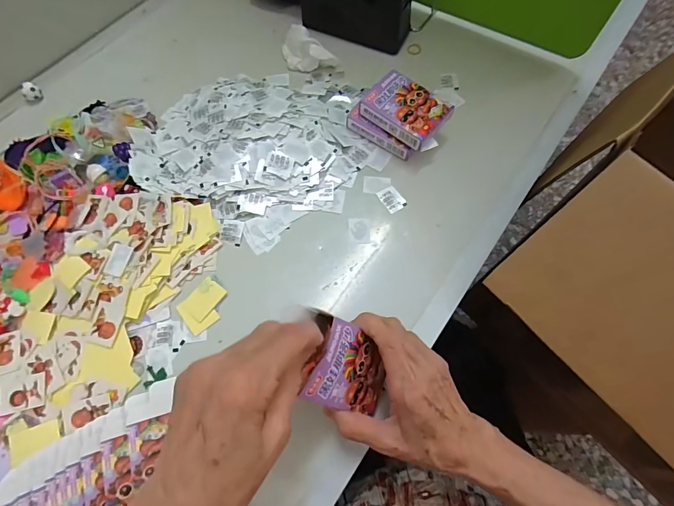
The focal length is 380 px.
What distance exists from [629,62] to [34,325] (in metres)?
1.838

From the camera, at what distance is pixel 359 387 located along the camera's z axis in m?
0.312

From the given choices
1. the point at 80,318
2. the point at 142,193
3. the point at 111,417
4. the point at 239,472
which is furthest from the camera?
the point at 142,193

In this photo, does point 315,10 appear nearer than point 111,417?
No

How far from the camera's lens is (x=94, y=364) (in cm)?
36.4

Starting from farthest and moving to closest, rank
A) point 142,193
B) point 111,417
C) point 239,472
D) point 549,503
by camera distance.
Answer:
point 142,193 → point 111,417 → point 549,503 → point 239,472

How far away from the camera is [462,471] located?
28.5cm

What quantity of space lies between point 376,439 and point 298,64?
0.472 meters

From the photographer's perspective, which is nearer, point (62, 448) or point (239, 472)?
point (239, 472)

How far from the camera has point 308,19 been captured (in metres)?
0.545

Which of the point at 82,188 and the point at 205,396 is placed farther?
the point at 82,188

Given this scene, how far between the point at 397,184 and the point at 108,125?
0.355m

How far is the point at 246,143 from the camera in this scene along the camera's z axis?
17.30 inches

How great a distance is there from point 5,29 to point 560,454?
1329 millimetres

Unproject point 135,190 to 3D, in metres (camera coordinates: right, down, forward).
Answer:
(-0.226, -0.069, 0.424)

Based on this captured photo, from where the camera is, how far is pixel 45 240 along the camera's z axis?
1.334 feet

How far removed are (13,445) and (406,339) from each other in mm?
358

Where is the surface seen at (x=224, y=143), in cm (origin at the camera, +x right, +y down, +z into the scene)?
(-13.1, -12.8, 44.2)

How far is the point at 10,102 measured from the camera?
0.503m

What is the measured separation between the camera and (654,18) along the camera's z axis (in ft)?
4.856

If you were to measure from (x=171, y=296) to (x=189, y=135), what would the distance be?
19.7 cm

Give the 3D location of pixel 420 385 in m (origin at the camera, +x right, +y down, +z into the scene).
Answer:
(0.062, 0.098, 0.281)

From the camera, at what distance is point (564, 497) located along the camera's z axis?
0.290 meters
